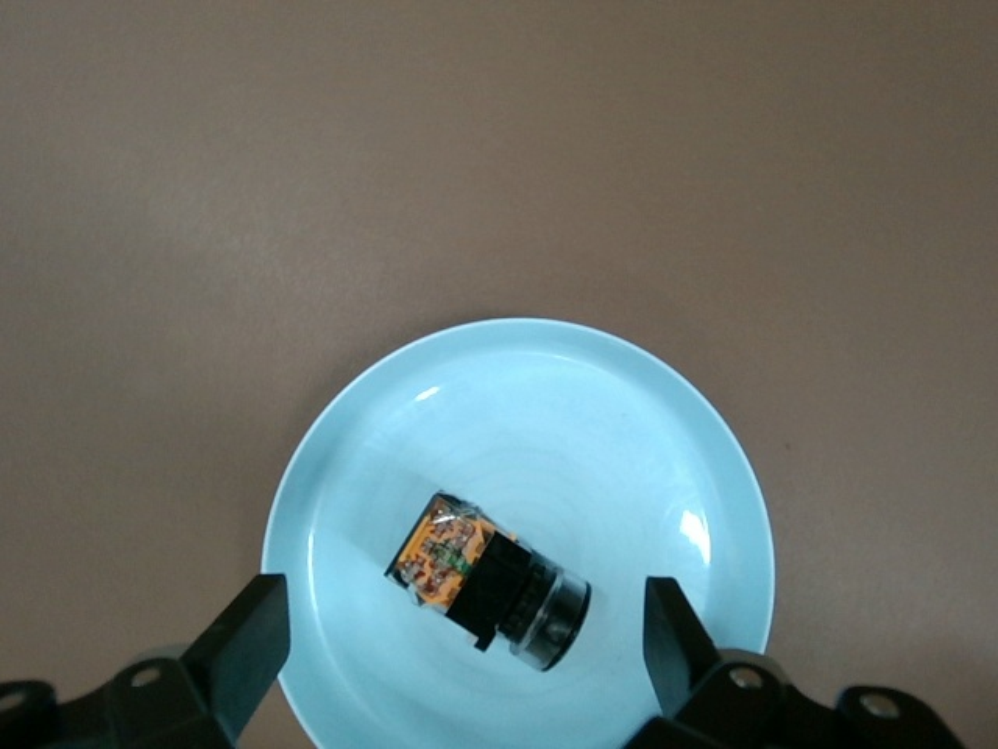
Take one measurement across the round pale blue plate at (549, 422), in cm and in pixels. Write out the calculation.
Physical span ≈ 18.4 cm
Edge pixels: (267, 534), (769, 534)
Span in the image = 769 − 267 = 502 px
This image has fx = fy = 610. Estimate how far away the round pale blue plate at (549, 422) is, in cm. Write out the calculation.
Depth = focal length × physical span ÷ span in the image = 610 × 18.4 ÷ 502 = 22.4 cm
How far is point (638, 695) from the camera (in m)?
0.23
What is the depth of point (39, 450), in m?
0.23
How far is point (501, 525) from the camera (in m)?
0.23
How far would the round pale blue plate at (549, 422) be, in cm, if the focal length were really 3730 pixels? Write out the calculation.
Depth = focal length × physical span ÷ span in the image = 3730 × 18.4 ÷ 502 = 136.7 cm
